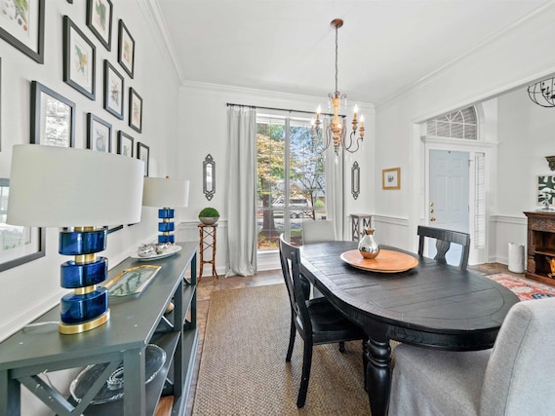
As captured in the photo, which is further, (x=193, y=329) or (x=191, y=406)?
(x=193, y=329)

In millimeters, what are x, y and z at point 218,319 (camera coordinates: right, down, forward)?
(-592, 1121, 2531)

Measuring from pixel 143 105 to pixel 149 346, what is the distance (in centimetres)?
189

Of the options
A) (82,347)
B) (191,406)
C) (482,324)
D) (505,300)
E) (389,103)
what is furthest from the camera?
(389,103)

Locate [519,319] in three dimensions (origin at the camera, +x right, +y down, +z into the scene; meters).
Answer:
(0.77, 0.35, 0.75)

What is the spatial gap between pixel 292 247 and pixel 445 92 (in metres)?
3.06

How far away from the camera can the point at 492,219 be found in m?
4.25

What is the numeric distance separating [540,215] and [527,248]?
1.75 ft

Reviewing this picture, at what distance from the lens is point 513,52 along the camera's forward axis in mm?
2245

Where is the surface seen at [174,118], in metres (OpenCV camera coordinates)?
(-1.38, -1.21, 3.40)

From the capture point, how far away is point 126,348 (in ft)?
2.41

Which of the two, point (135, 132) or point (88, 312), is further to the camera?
point (135, 132)

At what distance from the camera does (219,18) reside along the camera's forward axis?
233cm

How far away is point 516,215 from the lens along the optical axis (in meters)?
3.96

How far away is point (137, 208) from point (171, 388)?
1.20m

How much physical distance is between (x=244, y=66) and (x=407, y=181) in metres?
2.82

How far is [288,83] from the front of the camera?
3585mm

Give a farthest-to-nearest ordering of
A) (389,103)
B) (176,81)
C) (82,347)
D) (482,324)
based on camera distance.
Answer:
(389,103) → (176,81) → (482,324) → (82,347)

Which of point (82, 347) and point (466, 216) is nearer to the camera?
point (82, 347)

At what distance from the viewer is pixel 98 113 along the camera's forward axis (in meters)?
1.42

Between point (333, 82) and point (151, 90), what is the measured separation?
2398mm

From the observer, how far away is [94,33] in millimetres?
1362

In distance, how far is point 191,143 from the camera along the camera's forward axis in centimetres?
375
